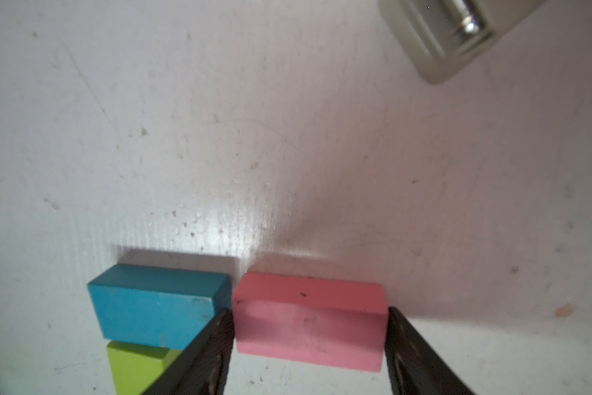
Q: distance between the pink block at pixel (306, 320) and the yellow-green block at pixel (138, 362)? Answer in m. A rough figure will do. Digits only.
Answer:
0.09
If you measured the pink block at pixel (306, 320) with a tape, what would you get along its longest side? Answer in m. A rough figure will do. Digits only.
Answer:
0.06
Estimate depth: the blue block at pixel (154, 305). Answer in m. A rough figure will do. Digits only.
Answer:
0.10
How far from the camera would you say the yellow-green block at pixel (138, 362) is? Answer in m. A rough figure will do. Digits only.
Answer:
0.11
